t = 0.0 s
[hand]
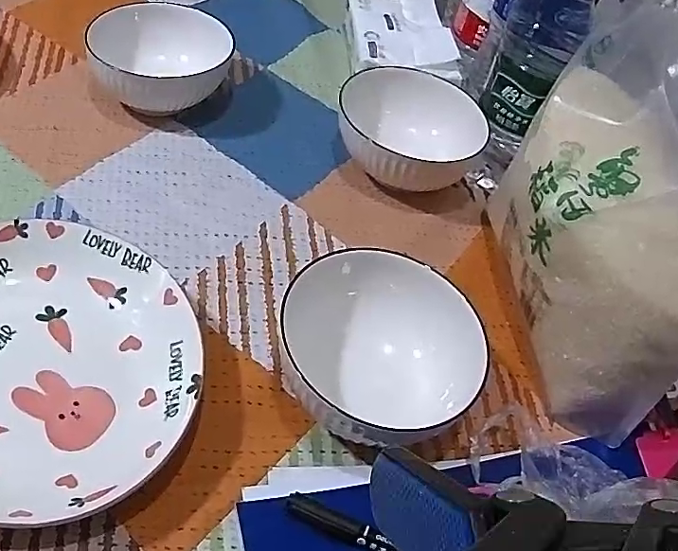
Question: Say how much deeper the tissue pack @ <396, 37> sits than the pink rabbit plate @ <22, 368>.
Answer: Close to 25.4 centimetres.

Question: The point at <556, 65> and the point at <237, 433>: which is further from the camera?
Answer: The point at <556, 65>, by depth.

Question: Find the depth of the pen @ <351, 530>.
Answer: That's 35.4 centimetres.

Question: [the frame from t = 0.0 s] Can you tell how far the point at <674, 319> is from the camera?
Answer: I'd estimate 37.1 centimetres.

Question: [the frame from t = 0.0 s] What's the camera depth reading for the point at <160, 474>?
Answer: Around 36.0 centimetres.

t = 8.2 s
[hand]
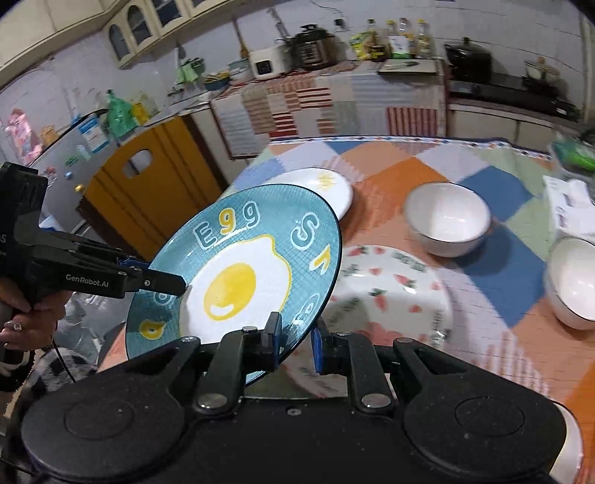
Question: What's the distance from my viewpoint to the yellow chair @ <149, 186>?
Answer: Looks like 64.7 centimetres.

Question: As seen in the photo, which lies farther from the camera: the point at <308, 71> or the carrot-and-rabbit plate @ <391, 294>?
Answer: The point at <308, 71>.

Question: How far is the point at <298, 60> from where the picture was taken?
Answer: Approximately 134.8 centimetres.

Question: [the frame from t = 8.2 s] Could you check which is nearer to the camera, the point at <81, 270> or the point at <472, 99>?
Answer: The point at <81, 270> is closer.

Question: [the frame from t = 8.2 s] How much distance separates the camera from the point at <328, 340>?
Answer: Close to 10.2 centimetres.

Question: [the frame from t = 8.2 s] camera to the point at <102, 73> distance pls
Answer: Looks like 154.3 centimetres.

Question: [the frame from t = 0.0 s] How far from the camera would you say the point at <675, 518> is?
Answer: The depth is 9.0 centimetres.

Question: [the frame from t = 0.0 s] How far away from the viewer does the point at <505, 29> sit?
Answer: 52.3 centimetres or so.

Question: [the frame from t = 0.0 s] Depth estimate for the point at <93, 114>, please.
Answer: Somewhere near 54.1 centimetres.

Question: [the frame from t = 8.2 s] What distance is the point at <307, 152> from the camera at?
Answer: About 64.5 centimetres from the camera.

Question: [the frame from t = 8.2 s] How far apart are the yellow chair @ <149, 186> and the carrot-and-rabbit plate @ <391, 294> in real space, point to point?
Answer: Best guess: 64.3 centimetres.

